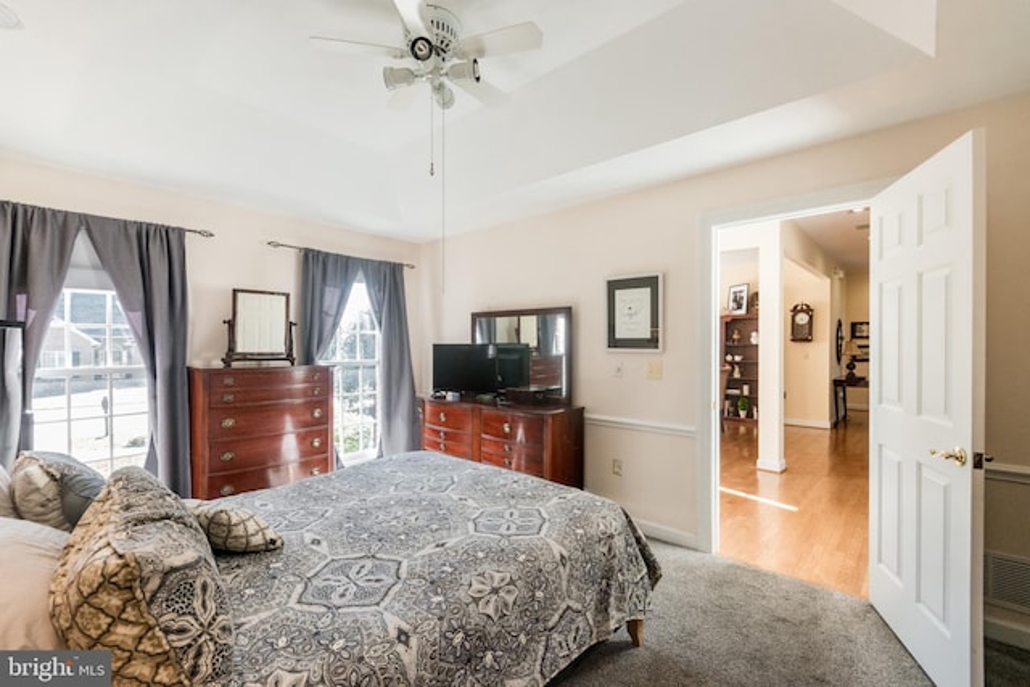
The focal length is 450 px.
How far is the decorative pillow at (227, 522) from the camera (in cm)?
153.9
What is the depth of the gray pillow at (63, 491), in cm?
139.2
